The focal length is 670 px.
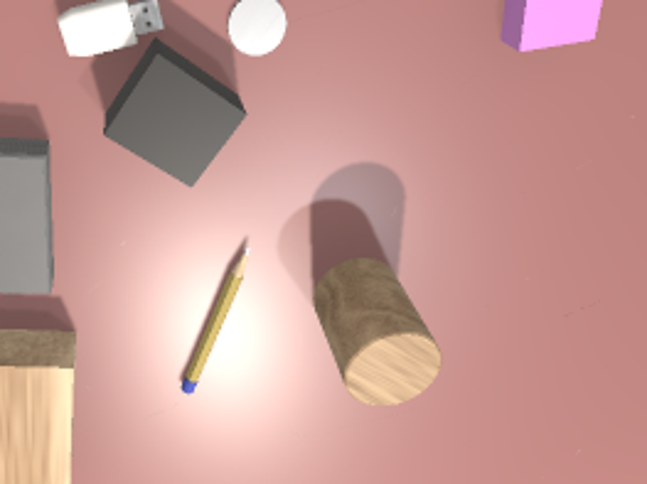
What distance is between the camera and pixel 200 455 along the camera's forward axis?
0.420m

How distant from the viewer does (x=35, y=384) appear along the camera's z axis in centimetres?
32.0

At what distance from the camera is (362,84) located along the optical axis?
31.6 centimetres

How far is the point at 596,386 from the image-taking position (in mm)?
475

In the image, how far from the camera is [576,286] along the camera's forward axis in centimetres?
41.9

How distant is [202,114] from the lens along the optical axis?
27.7 cm

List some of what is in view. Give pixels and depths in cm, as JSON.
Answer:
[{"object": "cylinder", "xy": [375, 332], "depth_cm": 31.7}, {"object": "USB stick", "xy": [109, 25], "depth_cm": 26.3}, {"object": "block", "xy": [173, 114], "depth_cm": 27.3}, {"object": "coin", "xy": [257, 23], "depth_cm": 28.6}, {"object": "pencil", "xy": [215, 325], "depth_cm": 35.8}]

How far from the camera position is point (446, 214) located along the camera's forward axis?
1.205 feet
